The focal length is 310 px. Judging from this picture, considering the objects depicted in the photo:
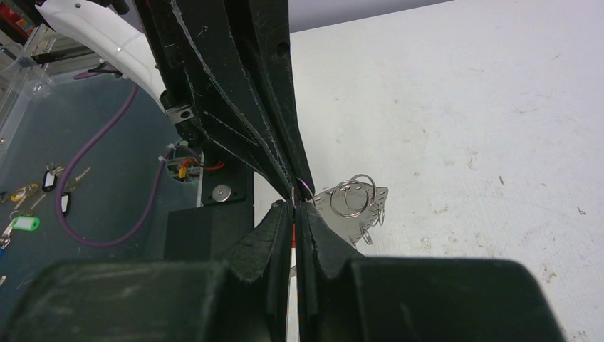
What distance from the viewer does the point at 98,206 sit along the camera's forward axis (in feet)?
1.652

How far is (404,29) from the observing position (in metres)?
0.587

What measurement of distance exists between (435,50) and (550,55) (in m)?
0.177

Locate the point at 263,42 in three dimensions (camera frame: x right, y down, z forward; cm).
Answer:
(-1.7, -6.0, 14.5)

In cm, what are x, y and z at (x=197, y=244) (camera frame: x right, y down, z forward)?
(-14.5, 10.5, 44.0)

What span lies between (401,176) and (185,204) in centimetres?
32.7

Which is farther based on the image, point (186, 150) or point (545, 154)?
point (186, 150)

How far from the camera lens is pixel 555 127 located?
1.443 feet

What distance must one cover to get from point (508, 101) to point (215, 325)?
563mm

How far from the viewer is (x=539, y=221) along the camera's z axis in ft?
1.256

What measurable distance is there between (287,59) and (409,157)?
346 millimetres

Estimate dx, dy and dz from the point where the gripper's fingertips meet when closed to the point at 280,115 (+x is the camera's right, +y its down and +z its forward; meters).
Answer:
(-0.007, -0.046, 0.009)

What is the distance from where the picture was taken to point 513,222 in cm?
38.7

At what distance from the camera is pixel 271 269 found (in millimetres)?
79

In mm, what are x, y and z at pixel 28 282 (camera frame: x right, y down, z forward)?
(-406, 168, 458)

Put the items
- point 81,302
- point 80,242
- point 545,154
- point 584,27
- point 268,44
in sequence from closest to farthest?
point 81,302, point 268,44, point 545,154, point 80,242, point 584,27

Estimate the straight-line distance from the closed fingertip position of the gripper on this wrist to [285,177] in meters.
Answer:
0.021

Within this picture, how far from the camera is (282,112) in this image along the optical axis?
0.158 metres

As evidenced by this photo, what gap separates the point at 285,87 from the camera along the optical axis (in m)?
0.157

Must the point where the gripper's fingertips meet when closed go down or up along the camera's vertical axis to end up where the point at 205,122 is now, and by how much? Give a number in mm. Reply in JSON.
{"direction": "up", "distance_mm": 47}

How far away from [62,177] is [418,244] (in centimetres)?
59.6

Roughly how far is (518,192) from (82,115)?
2.531 ft

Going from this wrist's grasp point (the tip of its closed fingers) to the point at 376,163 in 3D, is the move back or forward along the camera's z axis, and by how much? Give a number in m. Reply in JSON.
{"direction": "forward", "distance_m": 0.310}

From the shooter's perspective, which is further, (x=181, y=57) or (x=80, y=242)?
(x=80, y=242)

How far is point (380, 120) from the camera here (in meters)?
0.496

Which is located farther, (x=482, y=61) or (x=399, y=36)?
(x=399, y=36)

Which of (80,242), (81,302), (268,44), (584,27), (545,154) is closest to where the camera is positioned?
(81,302)
